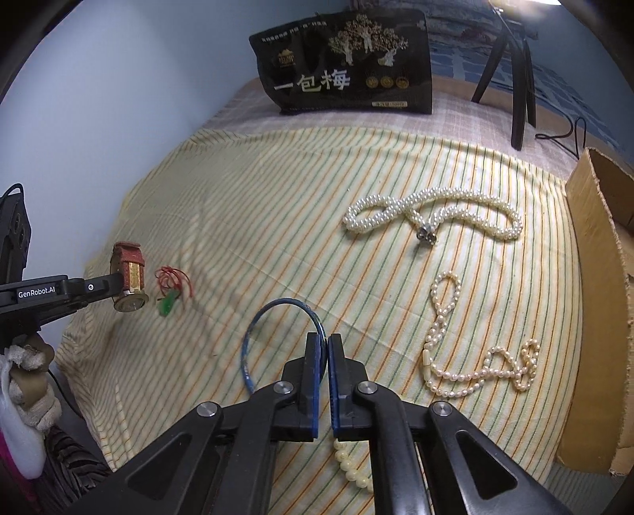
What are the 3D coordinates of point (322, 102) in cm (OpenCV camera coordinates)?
(0.5, -24.3, 28.0)

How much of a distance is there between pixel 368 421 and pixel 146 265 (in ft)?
0.921

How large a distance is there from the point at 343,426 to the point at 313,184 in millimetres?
202

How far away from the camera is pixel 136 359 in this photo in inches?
7.15

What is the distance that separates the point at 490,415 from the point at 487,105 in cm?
40.3

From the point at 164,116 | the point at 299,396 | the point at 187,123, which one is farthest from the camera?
the point at 187,123

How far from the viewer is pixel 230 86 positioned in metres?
0.406

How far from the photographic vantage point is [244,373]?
153 millimetres

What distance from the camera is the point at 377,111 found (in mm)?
264

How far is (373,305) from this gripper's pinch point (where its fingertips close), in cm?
4.5

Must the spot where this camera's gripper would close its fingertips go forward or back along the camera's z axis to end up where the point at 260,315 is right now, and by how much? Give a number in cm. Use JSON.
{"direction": "forward", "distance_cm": 4.0}

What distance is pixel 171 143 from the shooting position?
360 mm

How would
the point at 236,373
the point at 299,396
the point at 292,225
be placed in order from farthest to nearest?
the point at 292,225
the point at 236,373
the point at 299,396

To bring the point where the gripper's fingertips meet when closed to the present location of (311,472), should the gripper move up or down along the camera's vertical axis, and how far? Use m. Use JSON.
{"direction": "down", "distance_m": 0.084}

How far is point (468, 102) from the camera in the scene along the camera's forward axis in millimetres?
248

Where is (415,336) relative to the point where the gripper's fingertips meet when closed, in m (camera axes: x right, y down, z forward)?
(0.057, 0.000, 0.007)

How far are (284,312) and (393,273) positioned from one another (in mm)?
79

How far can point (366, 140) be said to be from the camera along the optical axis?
232 mm

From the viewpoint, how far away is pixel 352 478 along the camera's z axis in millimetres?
105

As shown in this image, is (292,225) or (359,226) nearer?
(359,226)

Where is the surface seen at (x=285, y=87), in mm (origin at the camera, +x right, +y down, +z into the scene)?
(-49, -271, 273)

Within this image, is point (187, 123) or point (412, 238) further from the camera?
point (187, 123)

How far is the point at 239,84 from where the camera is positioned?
1.379 feet

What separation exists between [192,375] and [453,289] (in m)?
0.201

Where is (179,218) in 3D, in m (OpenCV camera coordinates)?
(-0.164, -0.066, 0.248)

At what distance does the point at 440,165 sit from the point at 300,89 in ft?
0.740

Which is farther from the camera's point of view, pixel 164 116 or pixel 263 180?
pixel 164 116
